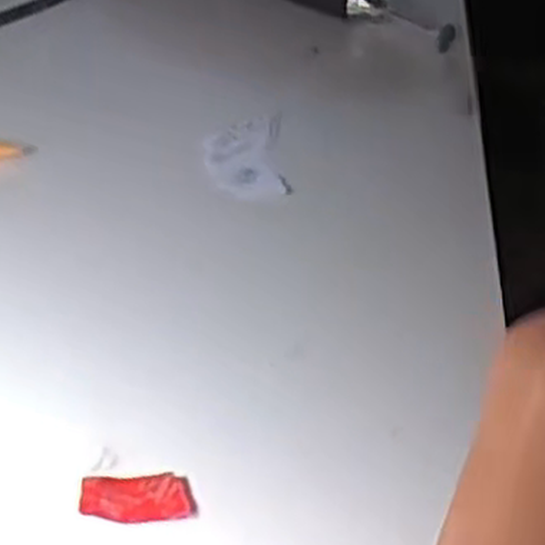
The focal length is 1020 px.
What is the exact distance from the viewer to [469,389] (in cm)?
28.8

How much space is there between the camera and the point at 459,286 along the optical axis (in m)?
0.313

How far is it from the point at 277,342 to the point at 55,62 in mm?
163

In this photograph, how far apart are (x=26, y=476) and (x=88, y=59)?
18.3 cm

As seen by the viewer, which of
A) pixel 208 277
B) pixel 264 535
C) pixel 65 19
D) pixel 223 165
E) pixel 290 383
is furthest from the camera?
pixel 65 19

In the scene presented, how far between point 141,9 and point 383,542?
0.257 m

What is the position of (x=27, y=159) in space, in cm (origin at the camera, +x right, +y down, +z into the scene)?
(-8.6, -4.0, 36.8)

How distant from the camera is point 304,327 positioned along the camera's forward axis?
308 millimetres

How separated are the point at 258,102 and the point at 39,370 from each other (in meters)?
0.133

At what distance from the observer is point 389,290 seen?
0.315 meters

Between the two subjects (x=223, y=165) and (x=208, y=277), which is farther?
(x=223, y=165)

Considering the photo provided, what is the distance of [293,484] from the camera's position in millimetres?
273

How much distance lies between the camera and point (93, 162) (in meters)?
0.368

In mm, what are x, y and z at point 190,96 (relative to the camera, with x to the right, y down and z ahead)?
(-30, -64, 380)

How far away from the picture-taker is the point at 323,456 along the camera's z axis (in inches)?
11.01

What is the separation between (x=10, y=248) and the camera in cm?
34.5

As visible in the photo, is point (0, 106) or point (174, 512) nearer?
point (174, 512)

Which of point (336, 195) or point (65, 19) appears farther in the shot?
point (65, 19)

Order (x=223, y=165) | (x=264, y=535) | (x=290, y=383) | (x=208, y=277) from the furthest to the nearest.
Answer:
(x=223, y=165) → (x=208, y=277) → (x=290, y=383) → (x=264, y=535)

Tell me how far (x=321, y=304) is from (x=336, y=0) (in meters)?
0.153

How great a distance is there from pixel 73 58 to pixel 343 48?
4.16 inches

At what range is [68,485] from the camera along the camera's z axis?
27.5cm

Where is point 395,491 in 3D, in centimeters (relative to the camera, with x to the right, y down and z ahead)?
(3.3, 5.8, 27.0)
